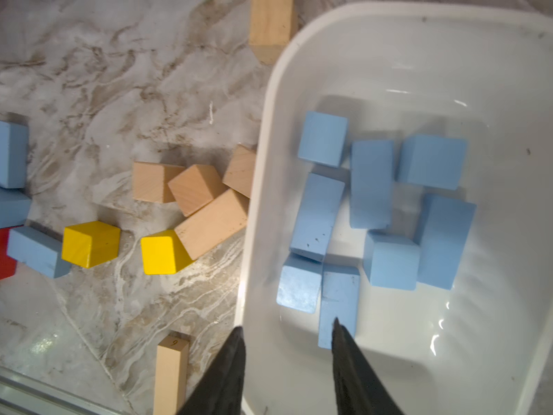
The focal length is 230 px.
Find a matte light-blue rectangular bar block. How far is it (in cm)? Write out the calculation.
Location: (323, 191)
Edges: (305, 256), (327, 177)
Size in pixels = sqrt((327 - 305)^2 + (256 - 177)^2) = 82 px
Physical size ≈ 5.8 cm
Depth = focal length * physical size / size in pixels = 230 * 5.8 / 82 = 16.3 cm
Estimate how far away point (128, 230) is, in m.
0.229
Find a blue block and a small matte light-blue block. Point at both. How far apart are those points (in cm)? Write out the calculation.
Blue block: pixel (447, 215), depth ≈ 16.1 cm
Small matte light-blue block: pixel (325, 127), depth ≈ 15.3 cm
Difference across the image ≈ 10.1 cm
Depth difference = 16.1 - 15.3 = 0.8 cm
Total distance = sqrt(difference across the image^2 + depth difference^2) = sqrt(10.1^2 + 0.8^2) = 10.1 cm
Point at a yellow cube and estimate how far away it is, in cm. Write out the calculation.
Location: (90, 245)
Edges: (88, 267), (93, 221)
Size in pixels = sqrt((93 - 88)^2 + (267 - 221)^2) = 46 px
Physical size ≈ 4.0 cm
Depth = focal length * physical size / size in pixels = 230 * 4.0 / 46 = 20.0 cm
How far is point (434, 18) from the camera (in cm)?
11.1
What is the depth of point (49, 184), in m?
0.240
